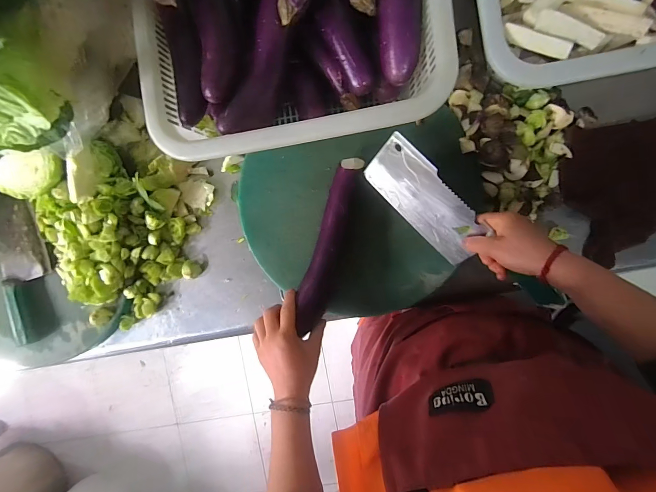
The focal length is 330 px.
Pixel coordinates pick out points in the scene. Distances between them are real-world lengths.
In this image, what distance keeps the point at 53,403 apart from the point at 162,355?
0.56 m

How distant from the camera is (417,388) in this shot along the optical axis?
331mm

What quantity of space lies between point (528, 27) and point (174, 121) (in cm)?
47.5

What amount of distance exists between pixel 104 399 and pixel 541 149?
6.031 feet

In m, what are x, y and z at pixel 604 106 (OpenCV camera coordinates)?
(0.491, -0.248, 0.588)

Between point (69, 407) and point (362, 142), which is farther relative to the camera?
point (69, 407)

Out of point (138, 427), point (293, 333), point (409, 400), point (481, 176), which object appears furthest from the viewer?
point (138, 427)

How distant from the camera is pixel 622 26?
37.9 cm

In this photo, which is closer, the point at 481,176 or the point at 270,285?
the point at 481,176

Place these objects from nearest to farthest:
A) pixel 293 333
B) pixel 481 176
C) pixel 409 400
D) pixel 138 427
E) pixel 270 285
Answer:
pixel 409 400 → pixel 293 333 → pixel 481 176 → pixel 270 285 → pixel 138 427

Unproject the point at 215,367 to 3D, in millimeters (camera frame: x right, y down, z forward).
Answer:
(-483, 525, 1426)

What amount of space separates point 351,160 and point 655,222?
0.48 meters

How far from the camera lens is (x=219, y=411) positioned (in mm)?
1427

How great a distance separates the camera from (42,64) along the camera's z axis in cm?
41.5

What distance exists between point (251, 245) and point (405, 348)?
291 mm

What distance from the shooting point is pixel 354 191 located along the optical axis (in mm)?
515

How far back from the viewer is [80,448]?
149.0cm

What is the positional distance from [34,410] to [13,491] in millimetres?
296

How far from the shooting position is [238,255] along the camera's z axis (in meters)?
0.59

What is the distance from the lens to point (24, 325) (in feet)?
1.90

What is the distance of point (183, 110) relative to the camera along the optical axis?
0.46 metres

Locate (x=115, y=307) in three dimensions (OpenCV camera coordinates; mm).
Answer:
(-373, 108, 582)

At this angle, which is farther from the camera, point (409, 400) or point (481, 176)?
point (481, 176)
